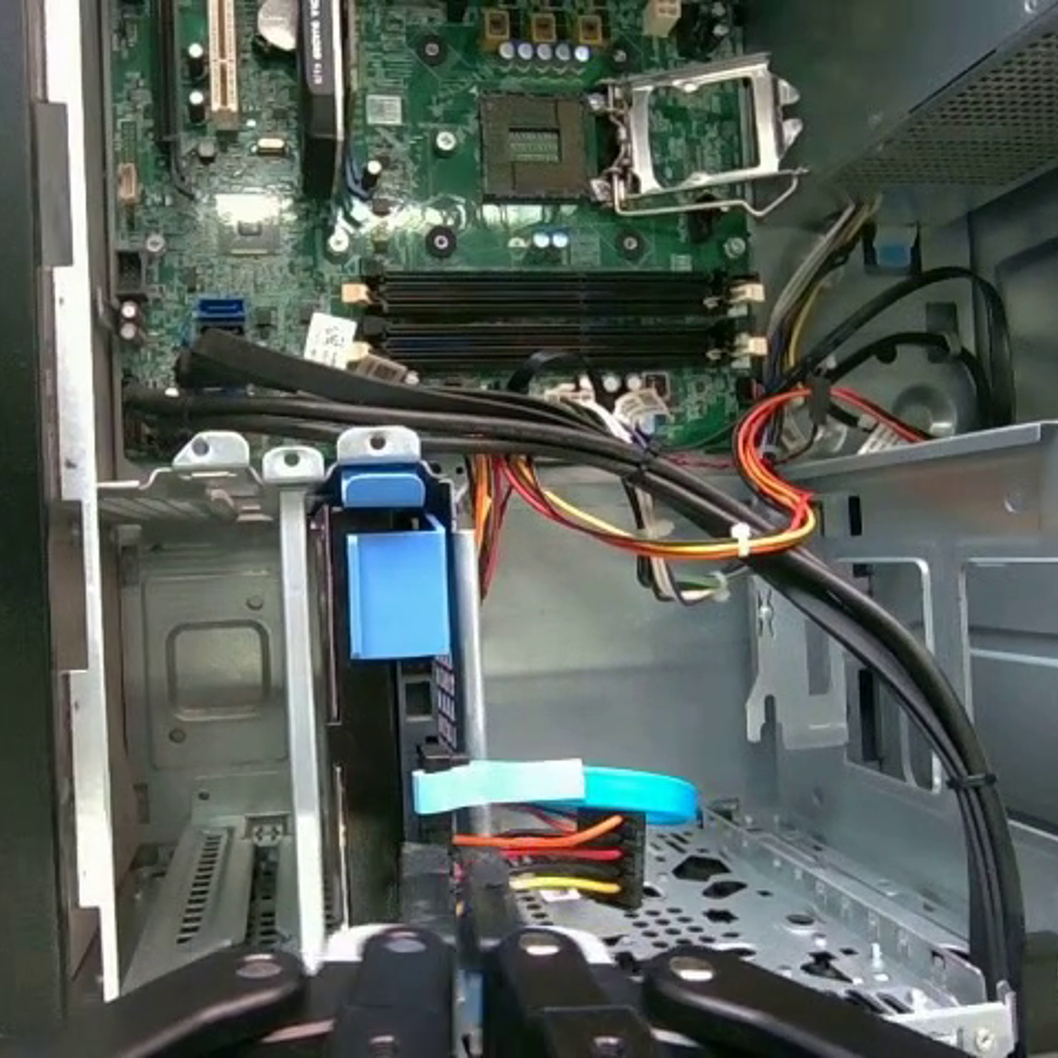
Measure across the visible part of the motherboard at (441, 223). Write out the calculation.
Physical size: about 24.2 cm
Edges: (113, 223), (746, 223)
Apparent size = 746 - 113 = 633 px
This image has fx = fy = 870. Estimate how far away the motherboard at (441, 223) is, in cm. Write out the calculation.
Depth = focal length * physical size / apparent size = 870 * 24.2 / 633 = 33.3 cm
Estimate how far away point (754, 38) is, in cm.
34.2
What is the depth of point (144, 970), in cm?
20.1
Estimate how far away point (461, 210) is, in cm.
32.9
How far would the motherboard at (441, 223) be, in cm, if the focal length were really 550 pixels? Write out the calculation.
Depth = focal length * physical size / apparent size = 550 * 24.2 / 633 = 21.0 cm
